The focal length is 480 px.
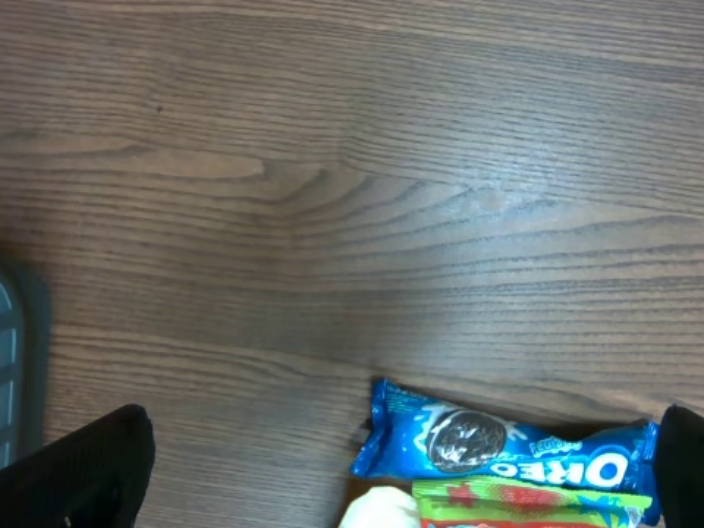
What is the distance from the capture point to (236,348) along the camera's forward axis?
12.67 inches

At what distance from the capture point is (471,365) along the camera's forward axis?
1.014 feet

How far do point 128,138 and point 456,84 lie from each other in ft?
0.690

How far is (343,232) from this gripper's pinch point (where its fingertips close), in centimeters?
22.0

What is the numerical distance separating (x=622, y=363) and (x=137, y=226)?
330 mm

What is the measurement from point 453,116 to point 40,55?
10.30 inches

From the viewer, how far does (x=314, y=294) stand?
31.4 centimetres

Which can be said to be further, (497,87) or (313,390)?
(313,390)

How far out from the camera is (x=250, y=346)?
321 millimetres

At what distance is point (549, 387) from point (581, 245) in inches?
3.80

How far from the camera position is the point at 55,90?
31.6 centimetres

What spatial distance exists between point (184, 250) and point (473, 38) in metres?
0.227

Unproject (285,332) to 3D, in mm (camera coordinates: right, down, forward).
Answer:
(-43, 45, 318)

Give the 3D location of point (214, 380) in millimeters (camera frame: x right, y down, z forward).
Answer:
(-90, 77, 325)

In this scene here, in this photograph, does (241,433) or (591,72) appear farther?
(241,433)

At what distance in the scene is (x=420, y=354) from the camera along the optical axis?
1.021 ft

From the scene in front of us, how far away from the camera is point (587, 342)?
30.0cm

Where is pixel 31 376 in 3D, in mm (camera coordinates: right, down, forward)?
(-202, 71, 319)

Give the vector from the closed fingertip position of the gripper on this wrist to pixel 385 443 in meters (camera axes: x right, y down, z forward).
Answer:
(0.012, 0.074, 0.191)

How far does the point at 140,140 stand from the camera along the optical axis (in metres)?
0.314

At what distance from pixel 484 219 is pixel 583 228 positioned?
64 mm

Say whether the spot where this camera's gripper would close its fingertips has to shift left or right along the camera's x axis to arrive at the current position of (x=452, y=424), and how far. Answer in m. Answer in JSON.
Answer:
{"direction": "right", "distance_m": 0.051}

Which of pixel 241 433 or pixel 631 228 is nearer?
pixel 631 228

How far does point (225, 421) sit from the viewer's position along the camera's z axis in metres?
0.328

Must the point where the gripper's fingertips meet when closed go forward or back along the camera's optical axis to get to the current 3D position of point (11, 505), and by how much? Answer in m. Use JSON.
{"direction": "back", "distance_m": 0.029}
